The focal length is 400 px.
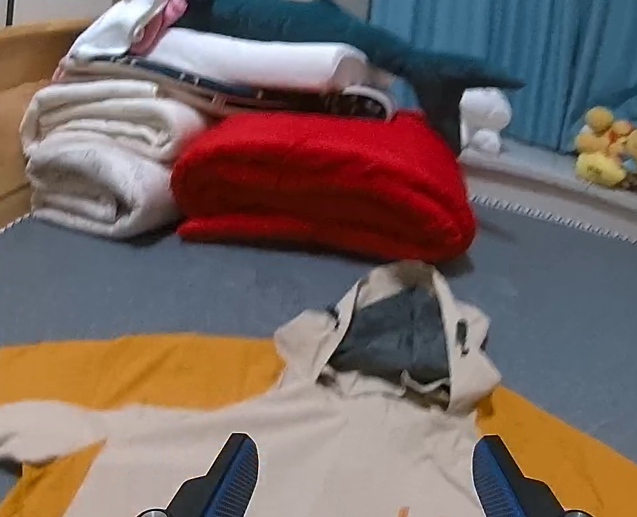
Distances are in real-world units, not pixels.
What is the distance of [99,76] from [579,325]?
1.139m

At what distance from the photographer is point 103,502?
269 mm

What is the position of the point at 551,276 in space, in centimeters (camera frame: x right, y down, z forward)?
(47.3, 2.1, 73.2)

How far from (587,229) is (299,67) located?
924 mm

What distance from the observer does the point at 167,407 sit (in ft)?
1.271

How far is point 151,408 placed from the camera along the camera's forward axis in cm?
38.4

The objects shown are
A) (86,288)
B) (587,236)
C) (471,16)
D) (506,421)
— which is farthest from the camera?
(471,16)

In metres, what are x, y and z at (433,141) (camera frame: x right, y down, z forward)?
(0.218, -0.237, 0.753)

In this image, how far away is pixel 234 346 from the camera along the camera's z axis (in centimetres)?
49.2

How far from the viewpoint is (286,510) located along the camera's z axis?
29.0cm

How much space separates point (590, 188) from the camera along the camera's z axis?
3.204 ft

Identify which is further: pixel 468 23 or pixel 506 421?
pixel 468 23

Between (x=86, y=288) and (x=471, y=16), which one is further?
(x=471, y=16)

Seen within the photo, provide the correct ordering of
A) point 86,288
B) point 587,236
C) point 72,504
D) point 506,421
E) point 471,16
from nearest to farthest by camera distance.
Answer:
point 72,504
point 506,421
point 86,288
point 587,236
point 471,16

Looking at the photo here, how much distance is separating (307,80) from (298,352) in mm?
524

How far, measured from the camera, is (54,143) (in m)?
0.846

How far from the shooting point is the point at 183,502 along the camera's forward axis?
0.255 feet

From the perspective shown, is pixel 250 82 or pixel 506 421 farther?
pixel 250 82

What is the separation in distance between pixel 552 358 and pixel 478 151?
77.5cm

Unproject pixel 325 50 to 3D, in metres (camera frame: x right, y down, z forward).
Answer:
(0.003, -0.402, 0.704)

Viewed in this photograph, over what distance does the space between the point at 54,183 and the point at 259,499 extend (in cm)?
96.7

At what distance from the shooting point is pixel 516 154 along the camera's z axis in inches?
47.96

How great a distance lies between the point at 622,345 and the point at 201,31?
3.584ft
